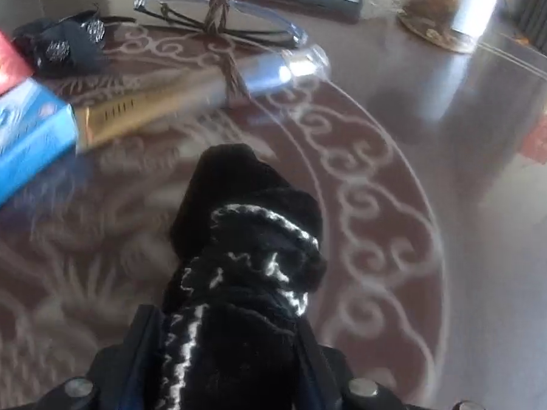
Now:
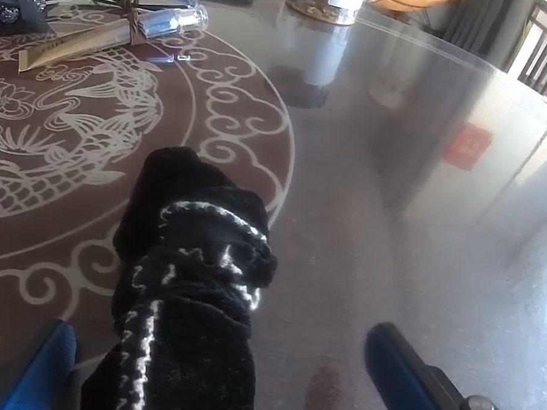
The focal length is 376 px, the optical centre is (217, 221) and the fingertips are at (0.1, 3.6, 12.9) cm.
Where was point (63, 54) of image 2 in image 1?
[137, 121]
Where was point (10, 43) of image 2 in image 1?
[61, 92]
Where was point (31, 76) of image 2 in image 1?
[94, 159]
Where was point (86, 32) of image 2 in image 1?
[164, 84]
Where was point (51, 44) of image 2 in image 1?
[118, 103]
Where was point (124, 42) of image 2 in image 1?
[218, 104]
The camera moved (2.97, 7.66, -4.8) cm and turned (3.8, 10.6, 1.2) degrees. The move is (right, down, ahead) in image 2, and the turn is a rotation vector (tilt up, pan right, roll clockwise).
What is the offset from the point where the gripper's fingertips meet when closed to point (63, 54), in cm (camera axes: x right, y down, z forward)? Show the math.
In image 1: (137, 121)
Lens distortion: too large to triangulate
Estimated depth ≈ 21.8 cm
Right of the camera ≈ -10.3 cm
Down from the camera ≈ -11.1 cm
From the fingertips = (right, down, depth) - fingertips = (-10.3, -11.1, 21.8) - (0.1, 3.6, 12.9) = (-10.4, -14.7, 8.9) cm
Would closing now pinch that exact spot? no
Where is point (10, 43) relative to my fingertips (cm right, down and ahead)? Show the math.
In image 1: (61, 92)
Lens distortion: too large to triangulate
Estimated depth ≈ 23.7 cm
Right of the camera ≈ -16.3 cm
Down from the camera ≈ -14.0 cm
From the fingertips = (right, down, depth) - fingertips = (-16.3, -14.0, 23.7) - (0.1, 3.6, 12.9) = (-16.4, -17.6, 10.8) cm
Would closing now pinch that exact spot? no
